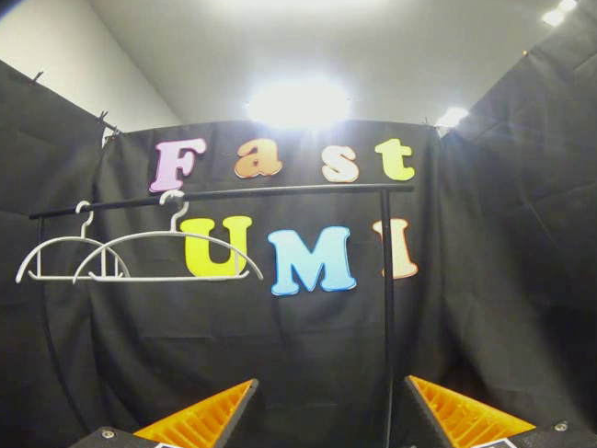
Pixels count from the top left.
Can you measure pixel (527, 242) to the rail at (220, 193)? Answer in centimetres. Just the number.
79.5
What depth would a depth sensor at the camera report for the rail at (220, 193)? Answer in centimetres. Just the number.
54.4
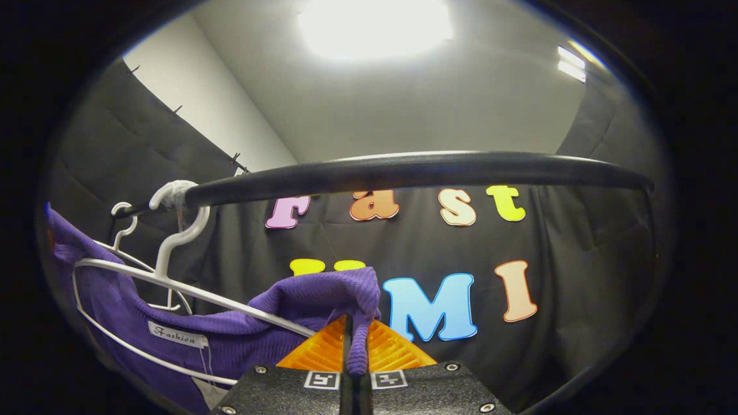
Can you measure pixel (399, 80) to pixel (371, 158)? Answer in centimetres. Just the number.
234.1
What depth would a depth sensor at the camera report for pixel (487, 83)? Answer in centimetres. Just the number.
160.6
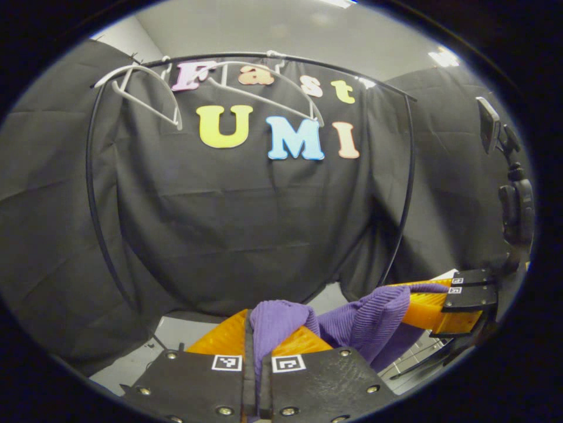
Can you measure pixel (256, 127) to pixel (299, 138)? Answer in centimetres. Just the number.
24.8
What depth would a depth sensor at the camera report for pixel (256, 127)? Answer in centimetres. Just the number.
90.3
